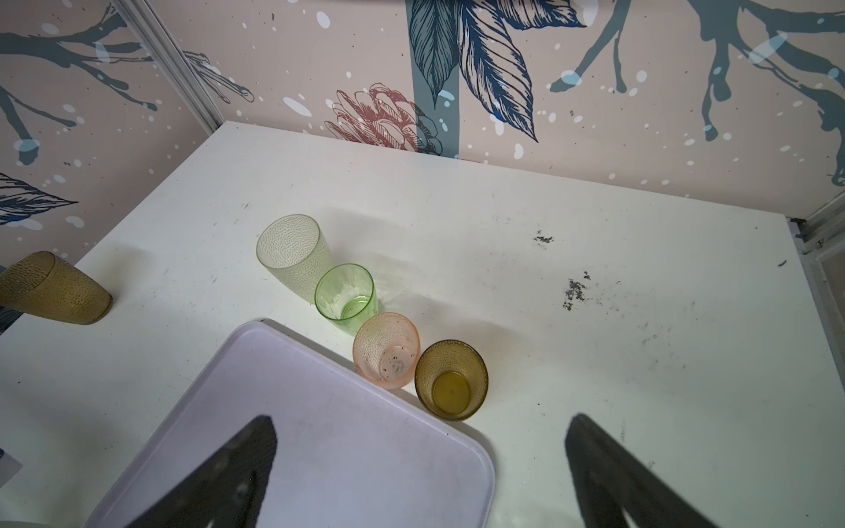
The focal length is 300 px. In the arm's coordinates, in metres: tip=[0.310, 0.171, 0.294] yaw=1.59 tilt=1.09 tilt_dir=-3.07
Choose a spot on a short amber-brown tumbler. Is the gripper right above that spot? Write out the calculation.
Short amber-brown tumbler: at (450, 376)
Going straight down, the gripper lands at: (447, 468)
Error right in the picture ≈ 0.010 m
Error up in the picture ≈ 0.089 m
Picture right, in the arm's axes = (cos(yaw), sin(yaw)) = (cos(1.59), sin(1.59)) = (-0.019, 1.000)
Picture up, in the arm's axes = (-sin(yaw), cos(yaw)) = (-1.000, -0.019)
Move = error right × picture right + error up × picture up = 0.010 × (-0.019, 1.000) + 0.089 × (-1.000, -0.019) = (-0.089, 0.008) m
New position = tip + move = (0.310, 0.171) + (-0.089, 0.008) = (0.221, 0.179) m
Distance to move = √((-0.089)² + 0.008²) = 0.089 m
Lined up (within 0.02 m)? 0.089 ≥ 0.02, so no
